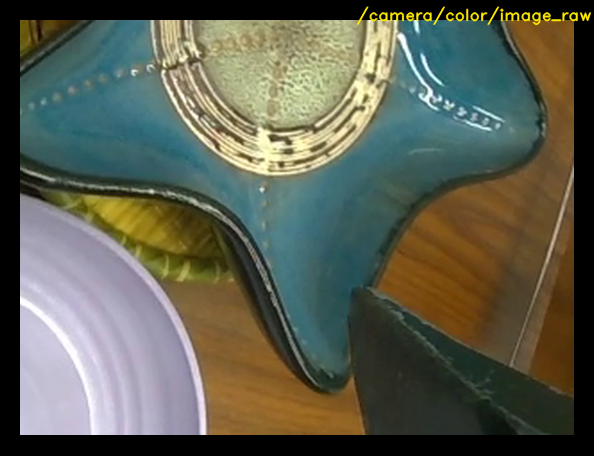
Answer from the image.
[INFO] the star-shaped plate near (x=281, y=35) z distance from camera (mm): 234
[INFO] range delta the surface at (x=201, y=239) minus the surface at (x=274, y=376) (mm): -60
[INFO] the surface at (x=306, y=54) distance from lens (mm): 242
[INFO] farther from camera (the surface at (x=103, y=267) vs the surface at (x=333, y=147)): surface at (x=333, y=147)
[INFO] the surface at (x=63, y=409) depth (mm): 219
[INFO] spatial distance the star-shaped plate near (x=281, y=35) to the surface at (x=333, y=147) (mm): 46
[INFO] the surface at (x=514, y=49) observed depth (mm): 272
